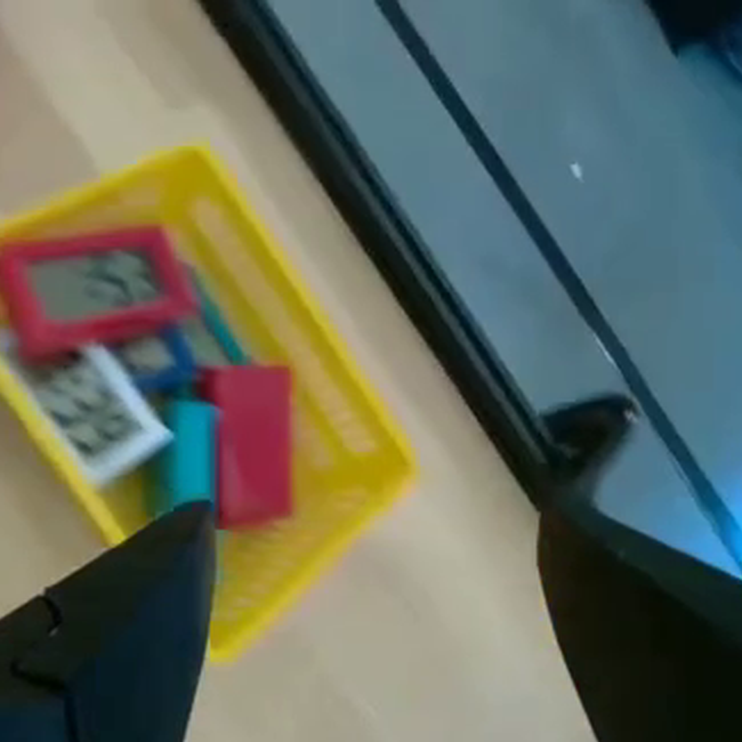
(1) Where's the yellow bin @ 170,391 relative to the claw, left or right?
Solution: left
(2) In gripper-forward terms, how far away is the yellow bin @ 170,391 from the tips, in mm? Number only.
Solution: 171
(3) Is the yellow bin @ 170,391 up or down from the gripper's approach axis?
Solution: down
